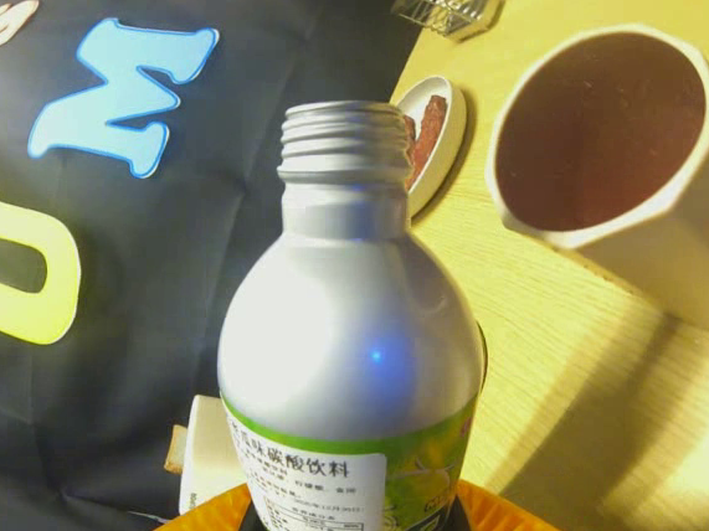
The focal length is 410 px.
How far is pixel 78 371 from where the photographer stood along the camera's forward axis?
25.40 inches

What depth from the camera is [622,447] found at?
0.147 m

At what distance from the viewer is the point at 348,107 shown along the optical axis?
7.9 cm

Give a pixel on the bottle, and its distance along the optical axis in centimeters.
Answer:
(352,357), 7.2 centimeters

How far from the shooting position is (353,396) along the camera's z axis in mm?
71

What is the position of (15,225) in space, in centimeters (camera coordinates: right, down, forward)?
(-64.2, -12.3, 57.4)

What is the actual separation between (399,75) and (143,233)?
58.6 centimetres

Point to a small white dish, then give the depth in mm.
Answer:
(446, 138), 380 mm

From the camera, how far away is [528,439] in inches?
7.98

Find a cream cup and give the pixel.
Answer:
(643, 171)

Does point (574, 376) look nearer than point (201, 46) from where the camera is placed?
Yes

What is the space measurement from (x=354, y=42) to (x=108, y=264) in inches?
25.77

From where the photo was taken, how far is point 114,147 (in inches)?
24.06

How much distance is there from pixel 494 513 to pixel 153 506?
1.001m

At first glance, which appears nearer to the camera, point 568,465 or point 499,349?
point 568,465

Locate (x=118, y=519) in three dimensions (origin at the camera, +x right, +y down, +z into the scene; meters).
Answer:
(-0.590, 0.678, 0.675)

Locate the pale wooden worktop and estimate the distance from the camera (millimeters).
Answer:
(668, 444), 126 millimeters

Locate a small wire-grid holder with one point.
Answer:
(445, 4)

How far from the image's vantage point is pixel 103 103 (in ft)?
1.928

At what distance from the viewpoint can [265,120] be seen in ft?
2.193

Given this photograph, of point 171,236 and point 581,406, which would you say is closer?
point 581,406

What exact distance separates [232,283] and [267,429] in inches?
25.85
